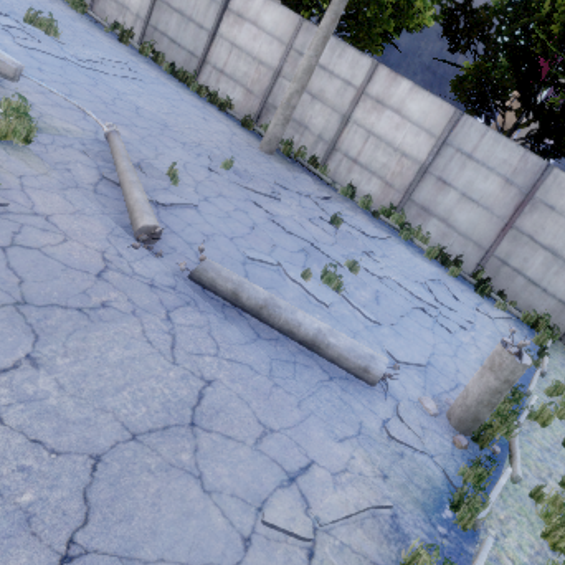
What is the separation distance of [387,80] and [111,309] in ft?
38.6

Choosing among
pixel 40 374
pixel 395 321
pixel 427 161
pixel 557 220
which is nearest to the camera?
pixel 40 374

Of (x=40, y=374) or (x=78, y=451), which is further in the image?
(x=40, y=374)

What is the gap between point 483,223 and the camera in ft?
46.6

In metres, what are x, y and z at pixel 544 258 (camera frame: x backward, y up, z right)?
(-13.38, 0.64, 7.03)

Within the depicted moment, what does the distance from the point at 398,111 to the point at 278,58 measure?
177 inches

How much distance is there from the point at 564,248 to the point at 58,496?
42.3 ft

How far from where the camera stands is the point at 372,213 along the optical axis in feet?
49.4

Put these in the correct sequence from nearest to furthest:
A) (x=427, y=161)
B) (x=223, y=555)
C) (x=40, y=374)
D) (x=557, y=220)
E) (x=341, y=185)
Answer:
1. (x=223, y=555)
2. (x=40, y=374)
3. (x=557, y=220)
4. (x=427, y=161)
5. (x=341, y=185)

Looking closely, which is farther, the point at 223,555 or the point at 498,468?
the point at 498,468

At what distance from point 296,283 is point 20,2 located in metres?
14.2

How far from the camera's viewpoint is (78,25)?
1787cm

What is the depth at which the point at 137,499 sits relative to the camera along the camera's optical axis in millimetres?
4452

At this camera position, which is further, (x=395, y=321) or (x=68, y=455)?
(x=395, y=321)

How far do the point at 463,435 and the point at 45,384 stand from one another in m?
5.35

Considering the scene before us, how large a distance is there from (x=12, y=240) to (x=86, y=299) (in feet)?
3.99

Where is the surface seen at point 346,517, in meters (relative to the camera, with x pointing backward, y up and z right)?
(-5.18, -2.26, 0.64)

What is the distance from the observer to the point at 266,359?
6835mm

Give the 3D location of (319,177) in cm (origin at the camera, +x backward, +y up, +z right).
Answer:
(-1600, 323, 121)

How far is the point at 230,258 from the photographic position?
8738mm

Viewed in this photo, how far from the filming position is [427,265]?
43.6ft

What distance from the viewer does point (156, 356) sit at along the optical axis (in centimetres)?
598

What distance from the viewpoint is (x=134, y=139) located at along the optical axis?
37.1ft
